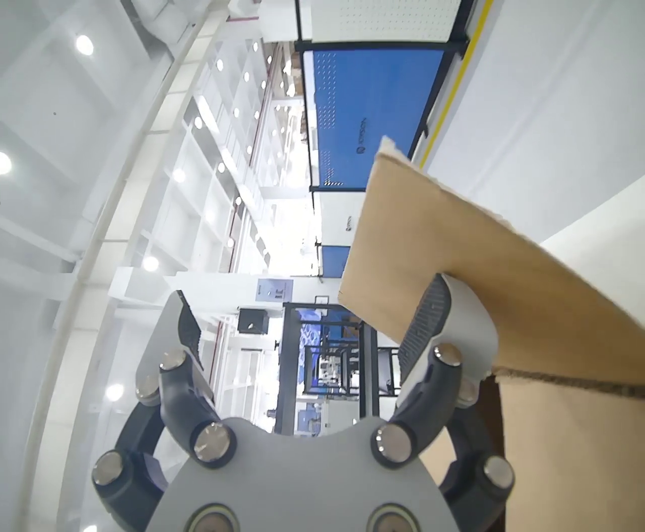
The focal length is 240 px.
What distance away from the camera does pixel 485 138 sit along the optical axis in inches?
54.66

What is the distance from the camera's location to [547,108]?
0.954m

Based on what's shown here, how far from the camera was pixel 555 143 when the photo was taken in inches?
36.98

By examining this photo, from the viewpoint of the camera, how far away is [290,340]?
0.954m

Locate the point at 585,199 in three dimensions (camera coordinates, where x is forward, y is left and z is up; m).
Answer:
(0.855, -1.010, 0.259)

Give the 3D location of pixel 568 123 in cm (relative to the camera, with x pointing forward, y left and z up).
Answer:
(86.9, -97.9, 56.9)

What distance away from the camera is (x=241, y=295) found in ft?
12.614

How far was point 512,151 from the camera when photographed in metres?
1.186

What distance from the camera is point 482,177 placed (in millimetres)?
1454

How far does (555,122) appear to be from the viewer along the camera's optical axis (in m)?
0.925

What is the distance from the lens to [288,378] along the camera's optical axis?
0.917 m
